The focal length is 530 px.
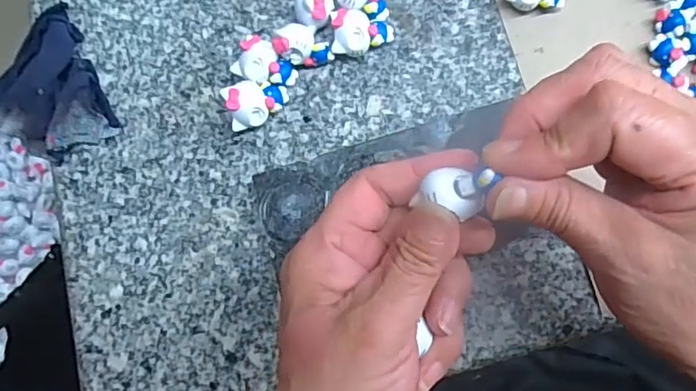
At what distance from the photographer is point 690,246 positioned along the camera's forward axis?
0.514 feet

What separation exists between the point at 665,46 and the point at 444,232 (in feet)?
0.632

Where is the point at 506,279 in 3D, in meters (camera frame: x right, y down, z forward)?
(0.086, 0.046, 0.285)

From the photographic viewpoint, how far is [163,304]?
1.002ft

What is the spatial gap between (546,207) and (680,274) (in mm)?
45

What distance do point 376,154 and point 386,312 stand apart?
0.379ft

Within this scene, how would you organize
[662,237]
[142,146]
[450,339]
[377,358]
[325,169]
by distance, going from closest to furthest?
[662,237]
[377,358]
[450,339]
[325,169]
[142,146]

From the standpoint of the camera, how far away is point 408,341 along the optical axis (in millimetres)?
191

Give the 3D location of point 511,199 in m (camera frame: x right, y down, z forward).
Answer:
(0.055, 0.001, 0.174)

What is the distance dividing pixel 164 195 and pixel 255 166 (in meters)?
0.055

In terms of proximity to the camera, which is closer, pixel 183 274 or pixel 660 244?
pixel 660 244

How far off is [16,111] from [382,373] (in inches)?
10.78

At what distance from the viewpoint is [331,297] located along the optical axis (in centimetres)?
19.7

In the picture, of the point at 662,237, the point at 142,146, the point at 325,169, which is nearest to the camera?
the point at 662,237

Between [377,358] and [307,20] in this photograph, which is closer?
[377,358]

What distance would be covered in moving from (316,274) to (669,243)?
11.9 centimetres

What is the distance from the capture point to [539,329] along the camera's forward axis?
10.95 inches

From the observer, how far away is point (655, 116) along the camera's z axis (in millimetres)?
149

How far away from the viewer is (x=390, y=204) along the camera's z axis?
219 millimetres

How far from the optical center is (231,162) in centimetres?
31.4

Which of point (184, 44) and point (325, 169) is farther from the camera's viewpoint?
point (184, 44)

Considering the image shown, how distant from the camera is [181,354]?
0.300 metres

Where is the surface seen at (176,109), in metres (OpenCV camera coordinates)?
(-0.101, -0.052, 0.324)
